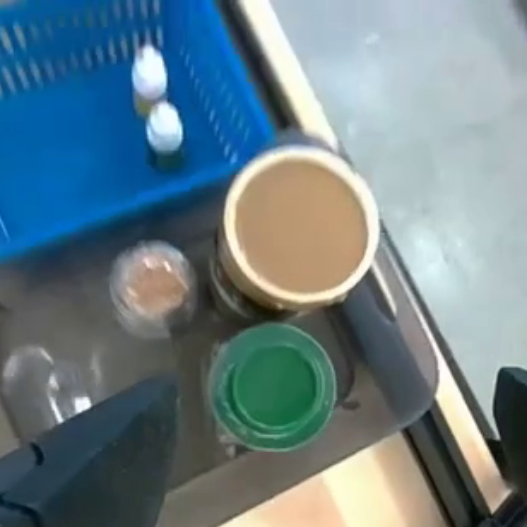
In a pixel editor, which arrow, left or right, would you hold to drag a marker placed on the green lid seen at <272, 373> over to the small jar seen at <166, 125>? Answer: left
Horizontally in the camera view, the space between the green lid seen at <272, 373> and the small jar seen at <166, 125> lies on which side of the green lid seen at <272, 373>, right or left? Answer: left
